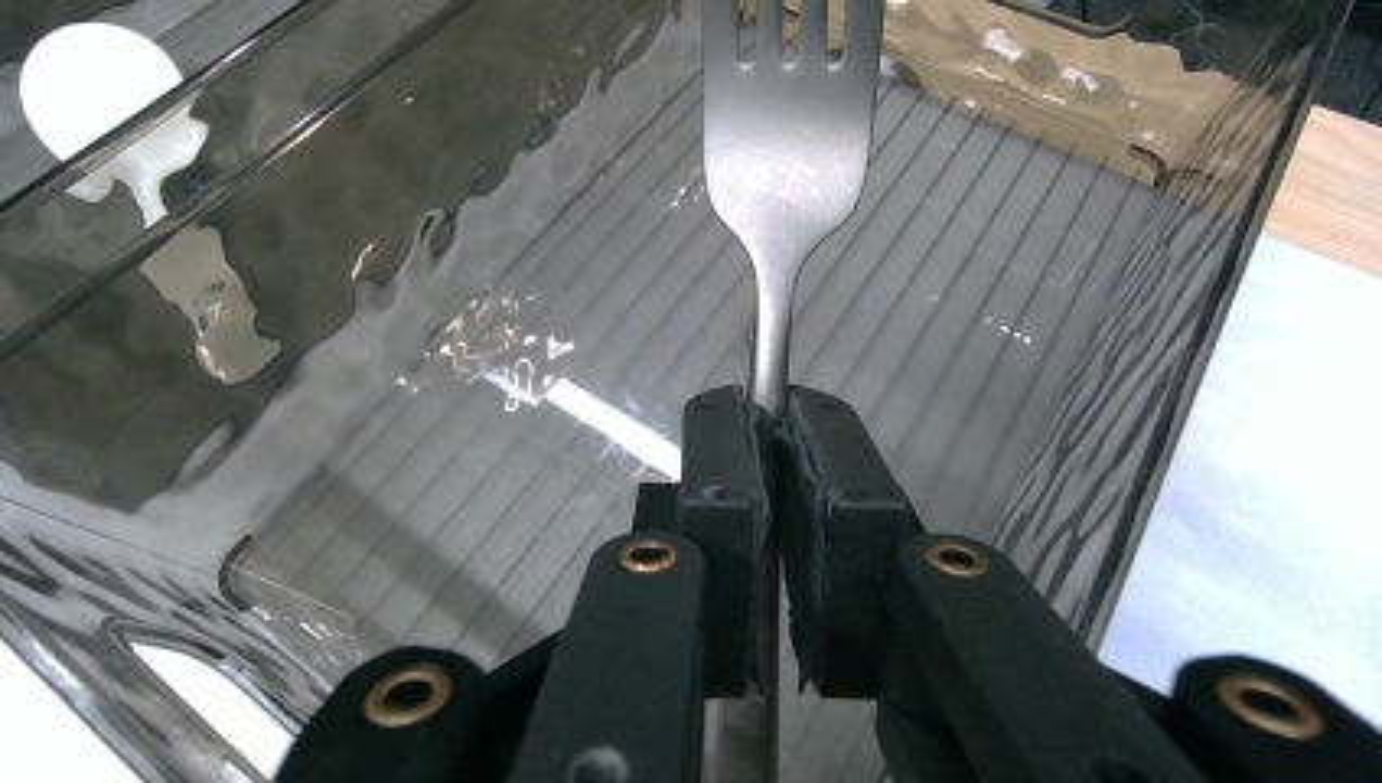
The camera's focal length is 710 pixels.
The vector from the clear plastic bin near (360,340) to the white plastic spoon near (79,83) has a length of 142 millimetres.
